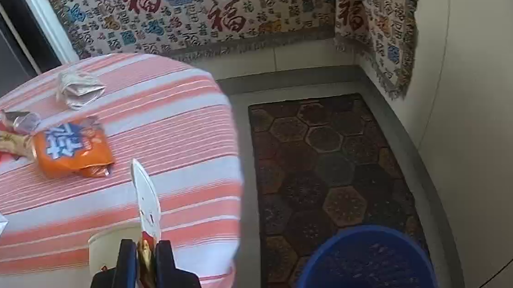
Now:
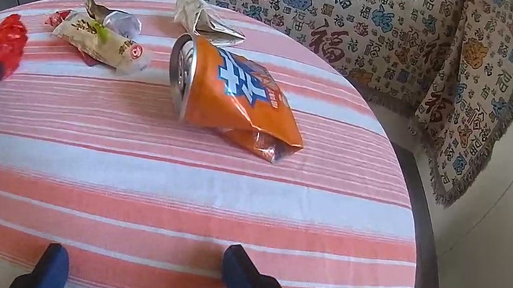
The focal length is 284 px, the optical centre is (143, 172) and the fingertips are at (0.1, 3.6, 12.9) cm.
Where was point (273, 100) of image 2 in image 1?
[87, 145]
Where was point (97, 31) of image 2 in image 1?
[9, 138]
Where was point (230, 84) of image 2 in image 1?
[54, 154]
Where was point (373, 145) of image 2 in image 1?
[197, 120]
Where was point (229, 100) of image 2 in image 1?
[57, 163]
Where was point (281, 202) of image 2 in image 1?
[111, 198]
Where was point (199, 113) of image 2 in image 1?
[54, 173]
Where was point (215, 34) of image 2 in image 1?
[83, 96]
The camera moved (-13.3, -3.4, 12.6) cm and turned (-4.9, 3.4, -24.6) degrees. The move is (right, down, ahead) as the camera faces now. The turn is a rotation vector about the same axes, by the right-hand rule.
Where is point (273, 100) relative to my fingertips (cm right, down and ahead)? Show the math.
Same point in image 1: (87, 145)
Lens distortion: too large to triangulate
Depth ≈ 15.5 cm
Right of the camera ≈ 7.9 cm
Down from the camera ≈ -4.4 cm
Offset = (right, down, depth) - fingertips = (7.9, -4.4, 15.5) - (0.1, 3.6, 12.9) = (7.8, -8.0, 2.6) cm
Between the fingers? no
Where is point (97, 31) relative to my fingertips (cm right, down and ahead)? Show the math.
Same point in image 1: (9, 138)
Lens distortion: too large to triangulate
Depth ≈ 23.3 cm
Right of the camera ≈ -4.2 cm
Down from the camera ≈ -12.9 cm
Offset = (right, down, depth) - fingertips = (-4.2, -12.9, 23.3) - (0.1, 3.6, 12.9) = (-4.3, -16.5, 10.4) cm
Between the fingers? no
